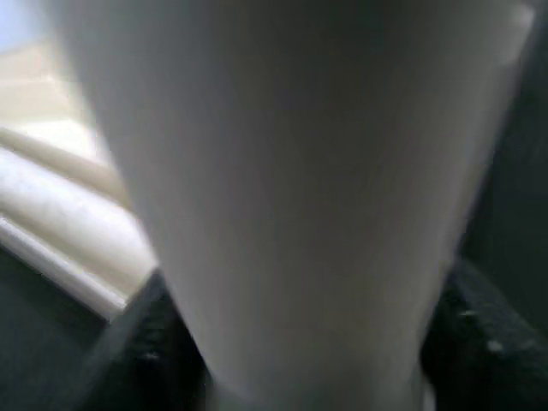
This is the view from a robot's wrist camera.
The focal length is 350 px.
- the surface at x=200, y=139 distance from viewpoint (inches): 1.8
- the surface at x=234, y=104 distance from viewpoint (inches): 1.6
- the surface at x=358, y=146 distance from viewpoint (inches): 1.7
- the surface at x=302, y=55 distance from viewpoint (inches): 1.5
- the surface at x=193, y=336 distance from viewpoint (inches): 2.5
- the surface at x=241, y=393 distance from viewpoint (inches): 2.4
